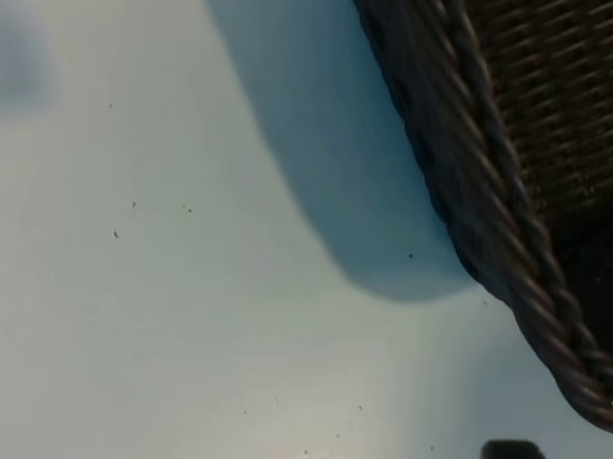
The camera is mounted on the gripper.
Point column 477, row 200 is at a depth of 8 in.
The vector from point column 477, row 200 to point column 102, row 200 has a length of 4 in.
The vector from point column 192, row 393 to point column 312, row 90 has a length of 4 in.
